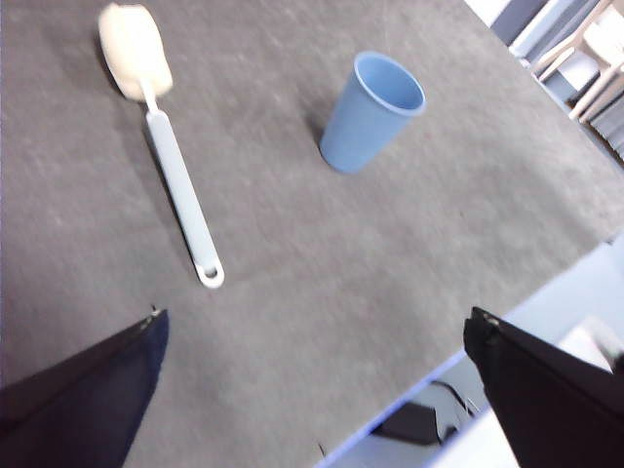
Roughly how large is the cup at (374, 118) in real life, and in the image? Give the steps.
Real size ~ 12.7 cm
Edges: (351, 173), (398, 63)
Size in pixels = sqrt((398 - 351)**2 + (173 - 63)**2) = 120 px
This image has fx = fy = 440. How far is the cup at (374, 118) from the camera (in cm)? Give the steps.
Distance from the camera = focal length * real size / size in pixels = 440 * 12.7 / 120 = 46.6 cm
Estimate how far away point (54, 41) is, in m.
0.43
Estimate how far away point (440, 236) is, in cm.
51.9
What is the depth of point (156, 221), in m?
0.37
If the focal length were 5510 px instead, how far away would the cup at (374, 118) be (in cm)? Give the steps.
Distance from the camera = focal length * real size / size in pixels = 5510 * 12.7 / 120 = 583.1 cm
